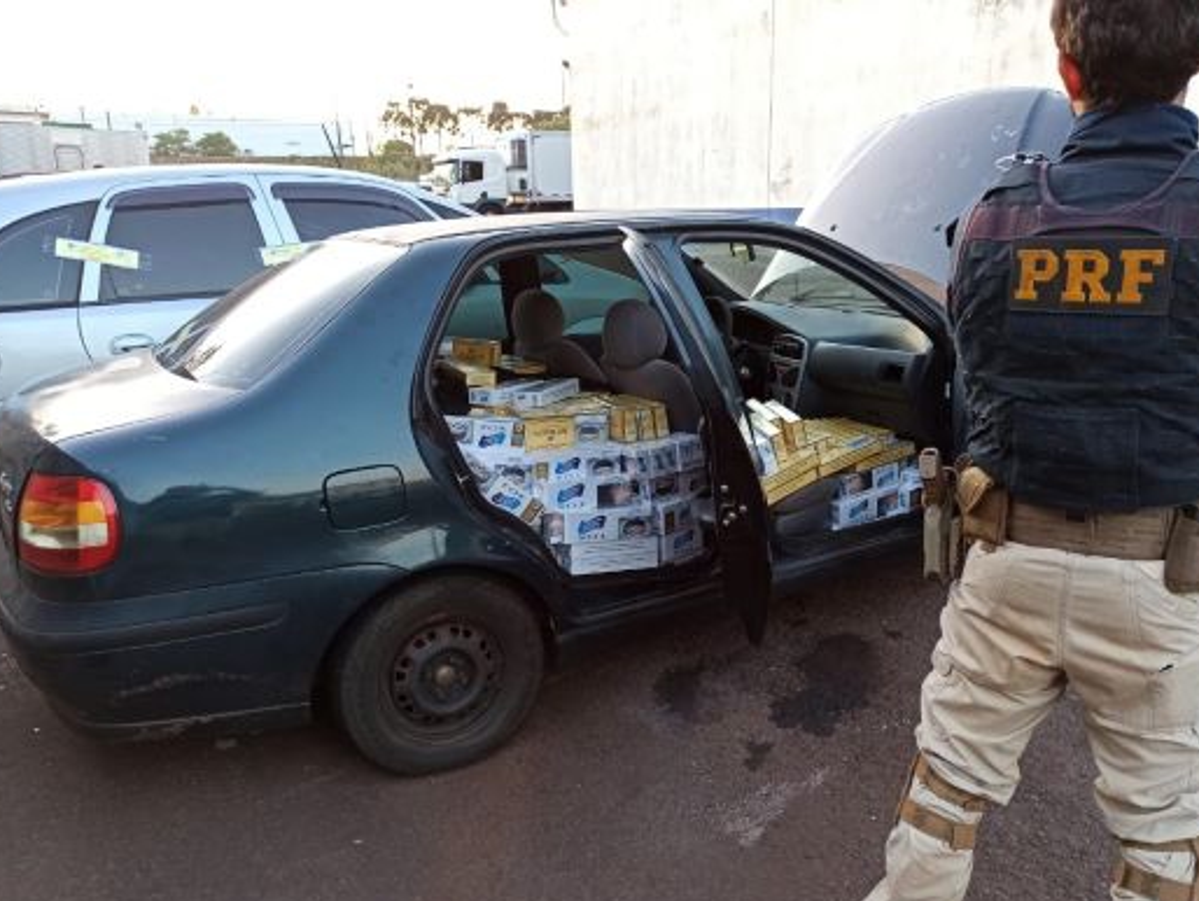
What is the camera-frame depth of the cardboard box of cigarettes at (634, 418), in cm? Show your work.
Edges: (607, 418), (668, 418)
Real span across the view ≈ 19.4 cm
Span in the image = 668 − 607 = 61 px
Focal length ≈ 1010 px
Distance from the camera = focal length × real span / span in the image = 1010 × 19.4 / 61 = 321.2 cm
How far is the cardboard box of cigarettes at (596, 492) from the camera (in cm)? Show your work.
Edges: (541, 499), (648, 490)
Real span across the view ≈ 34.1 cm
Span in the image = √((648 − 541)² + (499 − 490)²) = 107 px
Distance from the camera = focal length × real span / span in the image = 1010 × 34.1 / 107 = 321.9 cm
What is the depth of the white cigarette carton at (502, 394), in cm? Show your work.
Edges: (468, 393), (544, 382)
Real span across the view ≈ 24.7 cm
Span in the image = √((544 − 468)² + (393 − 382)²) = 77 px
Distance from the camera = focal length × real span / span in the image = 1010 × 24.7 / 77 = 324.0 cm
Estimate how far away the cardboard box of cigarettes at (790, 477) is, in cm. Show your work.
Edges: (763, 492), (819, 457)
Real span across the view ≈ 21.8 cm
Span in the image = √((819 − 763)² + (492 − 457)²) = 66 px
Distance from the camera = focal length × real span / span in the image = 1010 × 21.8 / 66 = 333.6 cm
